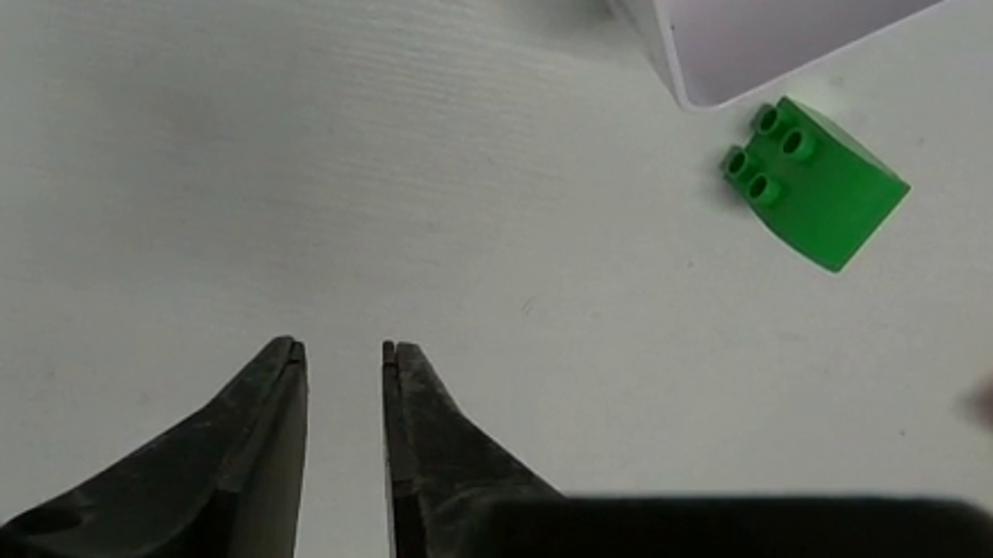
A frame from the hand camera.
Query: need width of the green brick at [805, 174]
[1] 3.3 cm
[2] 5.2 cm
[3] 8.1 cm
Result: 1
